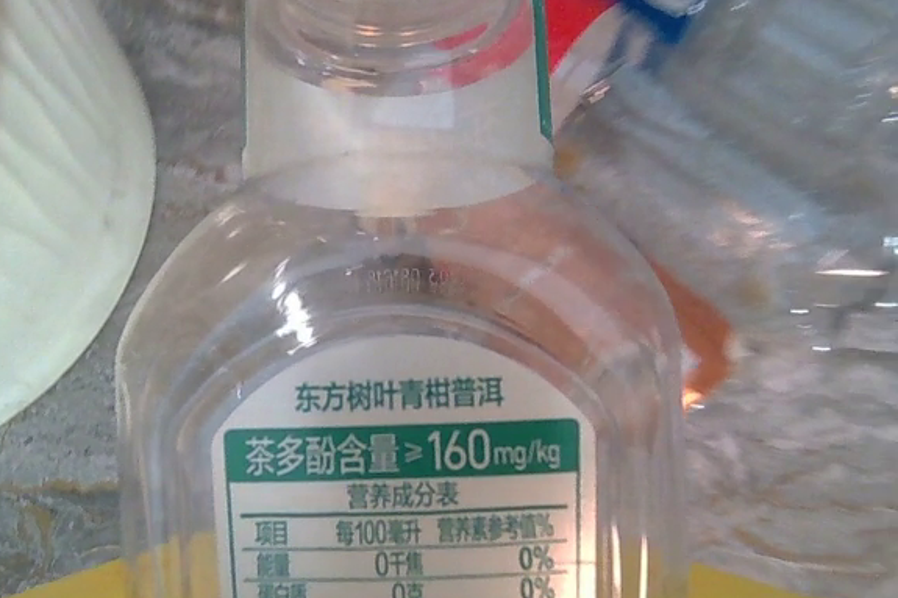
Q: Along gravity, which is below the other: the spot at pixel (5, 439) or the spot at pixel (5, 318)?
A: the spot at pixel (5, 439)
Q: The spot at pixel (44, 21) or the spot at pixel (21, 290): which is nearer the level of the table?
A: the spot at pixel (21, 290)
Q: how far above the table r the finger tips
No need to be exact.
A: roughly 12 centimetres
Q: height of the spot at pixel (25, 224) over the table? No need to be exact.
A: roughly 6 centimetres
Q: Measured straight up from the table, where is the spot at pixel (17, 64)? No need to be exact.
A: roughly 9 centimetres
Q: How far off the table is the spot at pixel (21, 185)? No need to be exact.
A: roughly 7 centimetres
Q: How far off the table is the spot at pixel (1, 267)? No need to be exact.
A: roughly 6 centimetres
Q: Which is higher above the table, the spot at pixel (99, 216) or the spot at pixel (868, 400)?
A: the spot at pixel (99, 216)
